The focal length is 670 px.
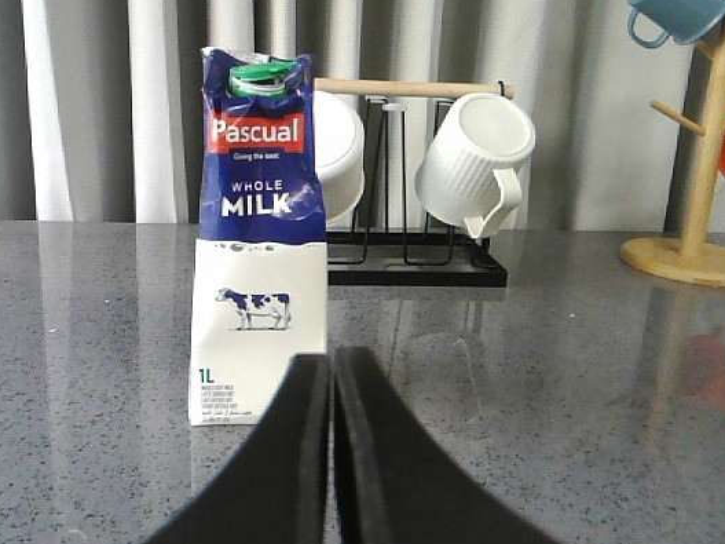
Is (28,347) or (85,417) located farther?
(28,347)

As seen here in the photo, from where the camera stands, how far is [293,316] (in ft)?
1.19

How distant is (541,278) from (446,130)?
185mm

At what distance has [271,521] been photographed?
70mm

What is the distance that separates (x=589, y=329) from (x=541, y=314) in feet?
0.14

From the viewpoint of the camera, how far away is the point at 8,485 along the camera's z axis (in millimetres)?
333

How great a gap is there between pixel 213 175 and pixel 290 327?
0.09 m

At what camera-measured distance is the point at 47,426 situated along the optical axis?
381mm

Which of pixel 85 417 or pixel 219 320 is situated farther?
pixel 85 417

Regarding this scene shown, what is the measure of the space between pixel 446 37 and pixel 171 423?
0.54 meters

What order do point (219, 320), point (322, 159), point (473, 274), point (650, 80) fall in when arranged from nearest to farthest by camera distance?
point (219, 320) < point (322, 159) < point (473, 274) < point (650, 80)

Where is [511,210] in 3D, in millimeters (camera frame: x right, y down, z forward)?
(122, -51, 555)

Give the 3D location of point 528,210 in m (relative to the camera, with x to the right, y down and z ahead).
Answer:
(0.209, -0.078, 0.849)

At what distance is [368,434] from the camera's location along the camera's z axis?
8.6 centimetres

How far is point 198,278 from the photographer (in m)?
0.35

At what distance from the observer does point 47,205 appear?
0.75 m

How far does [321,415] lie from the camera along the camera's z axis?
0.09 metres

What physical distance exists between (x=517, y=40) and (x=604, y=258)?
25.7 centimetres

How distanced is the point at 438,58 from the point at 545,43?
123mm

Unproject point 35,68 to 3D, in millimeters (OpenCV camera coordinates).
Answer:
(-341, -212, 687)

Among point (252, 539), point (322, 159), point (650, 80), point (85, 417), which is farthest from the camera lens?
point (650, 80)

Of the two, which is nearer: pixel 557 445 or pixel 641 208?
pixel 557 445

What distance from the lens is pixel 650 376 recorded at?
47.6cm
